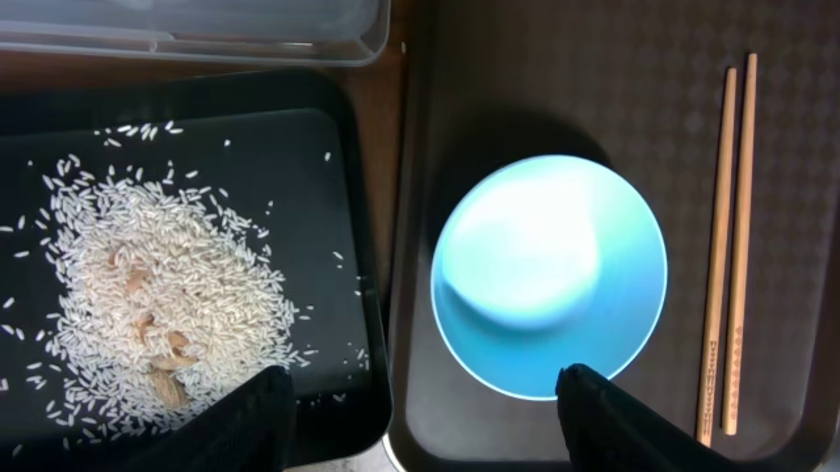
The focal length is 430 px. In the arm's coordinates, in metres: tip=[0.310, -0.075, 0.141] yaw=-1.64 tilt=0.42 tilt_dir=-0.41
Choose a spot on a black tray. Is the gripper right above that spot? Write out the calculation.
Black tray: pixel (374, 327)
Spot straight below the gripper: (381, 278)
Gap right in the picture ≈ -0.004 m
Gap up in the picture ≈ -0.027 m
Picture right, in the arm's axes = (cos(yaw), sin(yaw)) = (cos(-1.64), sin(-1.64)) = (-0.069, -0.998)
Picture up, in the arm's axes = (-sin(yaw), cos(yaw)) = (0.998, -0.069)
Move = gap right × picture right + gap up × picture up = -0.004 × (-0.069, -0.998) + (-0.027) × (0.998, -0.069) = (-0.027, 0.006) m
Target = tip + move = (0.310, -0.075) + (-0.027, 0.006) = (0.283, -0.069) m
Length of the move = √((-0.027)² + 0.006²) = 0.028 m
Lined up (within 0.02 m)? 0.028 ≥ 0.02, so no
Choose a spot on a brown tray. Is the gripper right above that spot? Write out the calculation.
Brown tray: pixel (551, 79)
Spot straight below the gripper: (381, 278)
Gap right in the picture ≈ 0.098 m
Gap up in the picture ≈ 0.117 m
Picture right, in the arm's axes = (cos(yaw), sin(yaw)) = (cos(-1.64), sin(-1.64)) = (-0.069, -0.998)
Picture up, in the arm's axes = (-sin(yaw), cos(yaw)) = (0.998, -0.069)
Move = gap right × picture right + gap up × picture up = 0.098 × (-0.069, -0.998) + 0.117 × (0.998, -0.069) = (0.110, -0.106) m
Target = tip + move = (0.310, -0.075) + (0.110, -0.106) = (0.420, -0.181) m
Length of the move = √(0.110² + (-0.106)²) = 0.153 m
Lined up (within 0.02 m)? 0.153 ≥ 0.02, so no
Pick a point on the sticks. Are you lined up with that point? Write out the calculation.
Sticks: pixel (721, 236)
Spot straight below the gripper: (381, 278)
Gap right in the picture ≈ 0.217 m
Gap up in the picture ≈ 0.025 m
Picture right, in the arm's axes = (cos(yaw), sin(yaw)) = (cos(-1.64), sin(-1.64)) = (-0.069, -0.998)
Picture up, in the arm's axes = (-sin(yaw), cos(yaw)) = (0.998, -0.069)
Move = gap right × picture right + gap up × picture up = 0.217 × (-0.069, -0.998) + 0.025 × (0.998, -0.069) = (0.010, -0.218) m
Target = tip + move = (0.310, -0.075) + (0.010, -0.218) = (0.320, -0.293) m
Length of the move = √(0.010² + (-0.218)²) = 0.218 m
Lined up (within 0.02 m)? 0.218 ≥ 0.02, so no
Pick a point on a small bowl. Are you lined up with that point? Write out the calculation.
Small bowl: pixel (549, 274)
Spot straight below the gripper: (381, 278)
Gap right in the picture ≈ 0.100 m
Gap up in the picture ≈ 0.002 m
Picture right, in the arm's axes = (cos(yaw), sin(yaw)) = (cos(-1.64), sin(-1.64)) = (-0.069, -0.998)
Picture up, in the arm's axes = (-sin(yaw), cos(yaw)) = (0.998, -0.069)
Move = gap right × picture right + gap up × picture up = 0.100 × (-0.069, -0.998) + 0.002 × (0.998, -0.069) = (-0.005, -0.100) m
Target = tip + move = (0.310, -0.075) + (-0.005, -0.100) = (0.305, -0.175) m
Length of the move = √((-0.005)² + (-0.100)²) = 0.100 m
Lined up (within 0.02 m)? 0.100 ≥ 0.02, so no
